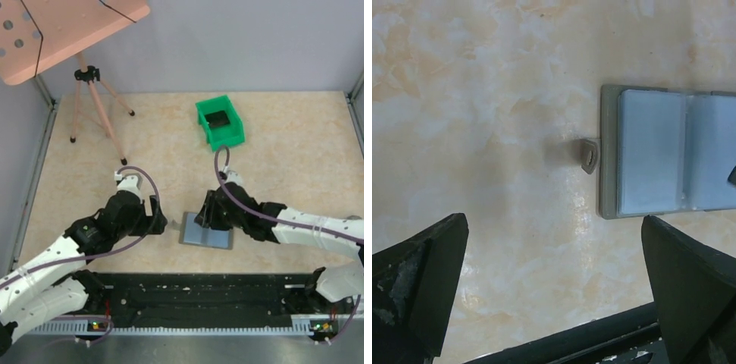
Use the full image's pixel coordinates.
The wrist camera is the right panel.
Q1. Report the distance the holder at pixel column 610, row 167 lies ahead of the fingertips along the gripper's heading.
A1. approximately 0.093 metres

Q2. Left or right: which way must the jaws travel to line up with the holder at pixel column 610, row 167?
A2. right

